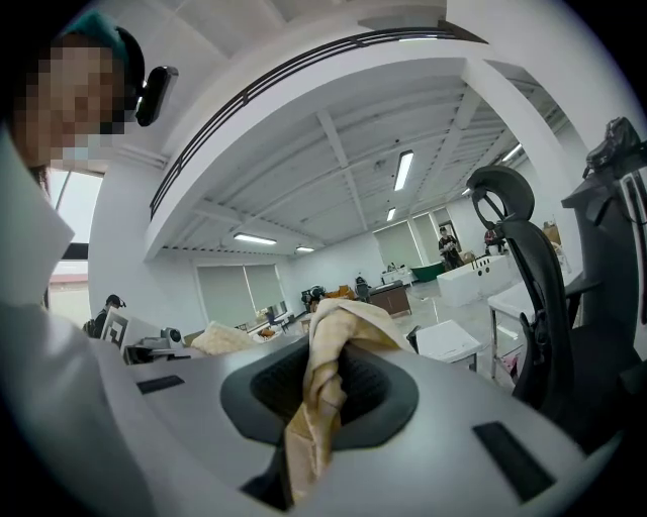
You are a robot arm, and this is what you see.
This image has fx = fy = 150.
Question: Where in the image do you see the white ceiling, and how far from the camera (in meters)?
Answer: (288,151), 1.60 meters

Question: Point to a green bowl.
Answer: Not in this picture

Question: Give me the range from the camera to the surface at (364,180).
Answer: 2.72 meters

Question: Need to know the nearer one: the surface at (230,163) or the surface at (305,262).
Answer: The surface at (230,163)

